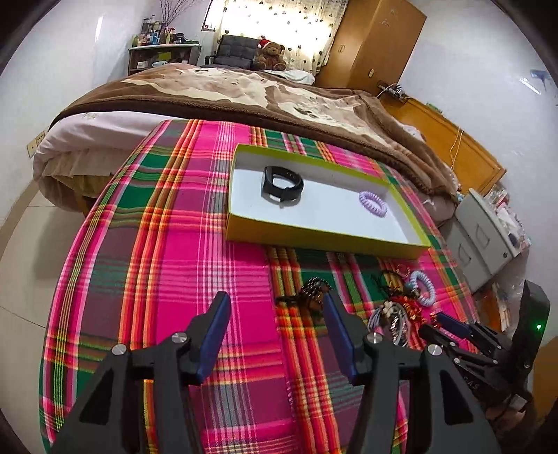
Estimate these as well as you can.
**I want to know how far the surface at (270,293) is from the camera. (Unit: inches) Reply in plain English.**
The range from the camera to the surface at (270,293) is 7.1 inches.

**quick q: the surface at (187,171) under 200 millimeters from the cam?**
No.

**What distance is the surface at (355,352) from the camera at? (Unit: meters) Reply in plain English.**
The surface at (355,352) lies at roughly 0.070 meters from the camera.

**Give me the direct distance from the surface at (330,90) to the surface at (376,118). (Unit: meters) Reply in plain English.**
The vector from the surface at (330,90) to the surface at (376,118) has a length of 0.631 meters.

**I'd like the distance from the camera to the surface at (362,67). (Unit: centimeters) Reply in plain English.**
In this image, the depth of the surface at (362,67) is roughly 140.8 centimeters.

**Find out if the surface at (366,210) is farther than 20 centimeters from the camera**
Yes.

